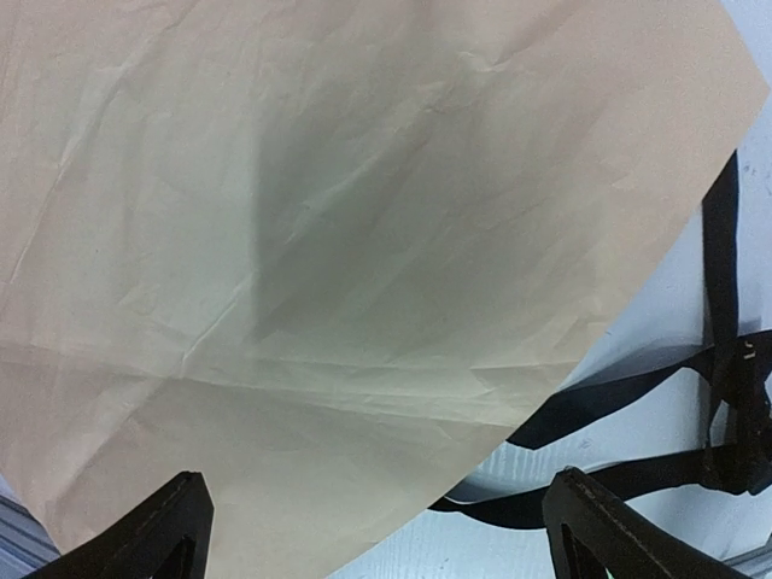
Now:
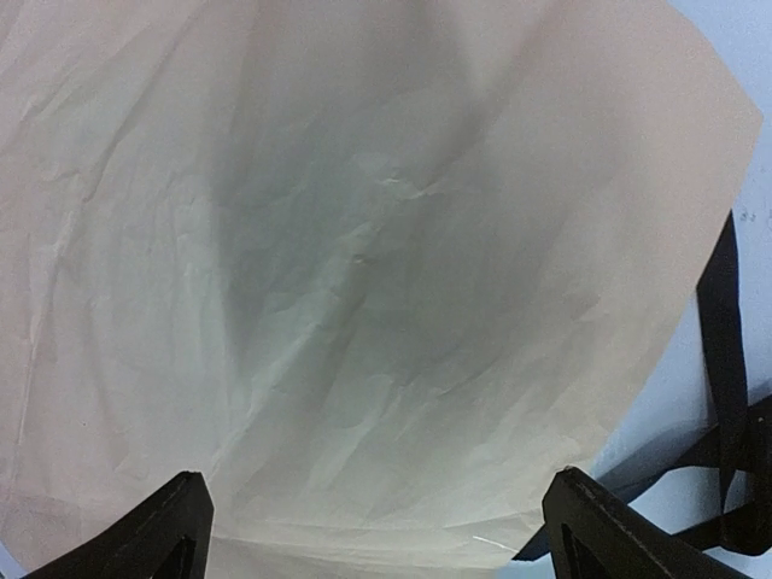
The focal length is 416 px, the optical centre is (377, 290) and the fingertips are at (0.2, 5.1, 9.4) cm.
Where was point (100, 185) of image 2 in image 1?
[188, 16]
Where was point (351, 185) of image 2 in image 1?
[434, 48]
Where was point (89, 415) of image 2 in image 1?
[107, 240]
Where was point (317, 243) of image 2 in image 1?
[395, 88]
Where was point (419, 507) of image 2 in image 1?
[448, 343]
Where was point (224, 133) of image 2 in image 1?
out of view
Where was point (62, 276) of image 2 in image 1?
[119, 96]
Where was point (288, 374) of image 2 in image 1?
[338, 202]
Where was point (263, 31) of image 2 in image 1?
out of view
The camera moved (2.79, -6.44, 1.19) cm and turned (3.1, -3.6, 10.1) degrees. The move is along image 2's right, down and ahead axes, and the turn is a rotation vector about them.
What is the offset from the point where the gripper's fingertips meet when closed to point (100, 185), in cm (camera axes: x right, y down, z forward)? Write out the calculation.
In image 1: (188, 16)
Lens distortion: too large to triangulate
Depth ≈ 17.6 cm
Right of the camera ≈ -14.1 cm
Down from the camera ≈ -5.4 cm
From the fingertips = (right, down, depth) - fingertips = (-14.1, -5.4, 17.6) - (0.2, 5.1, 9.4) = (-14.3, -10.5, 8.2) cm
Would closing now pinch that exact spot? no
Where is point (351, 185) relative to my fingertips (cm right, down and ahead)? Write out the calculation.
In image 1: (434, 48)
Lens distortion: too large to triangulate
Depth ≈ 16.2 cm
Right of the camera = (x - centre x) * depth / focal length = (351 - 377) * 16.2 / 416 = -1.0 cm
Down from the camera = (y - centre y) * depth / focal length = (185 - 290) * 16.2 / 416 = -4.1 cm
From the fingertips = (right, down, depth) - fingertips = (-1.0, -4.1, 16.2) - (0.2, 5.1, 9.4) = (-1.2, -9.2, 6.8) cm
Would closing now pinch that exact spot? no
